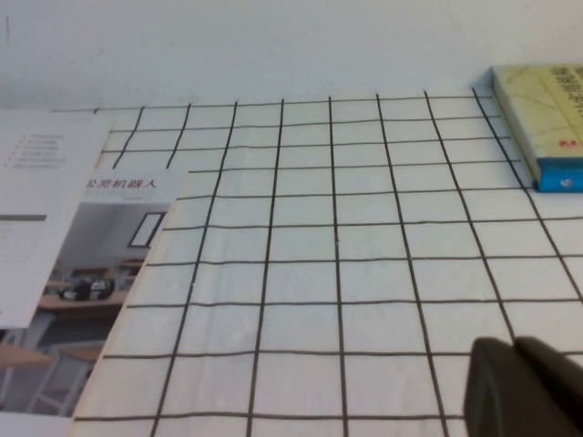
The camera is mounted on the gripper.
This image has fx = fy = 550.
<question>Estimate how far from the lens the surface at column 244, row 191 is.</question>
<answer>45.0 cm</answer>
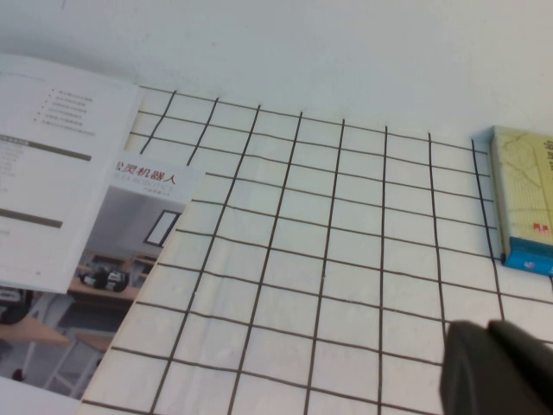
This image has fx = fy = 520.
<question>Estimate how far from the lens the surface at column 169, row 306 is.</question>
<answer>39.2 cm</answer>
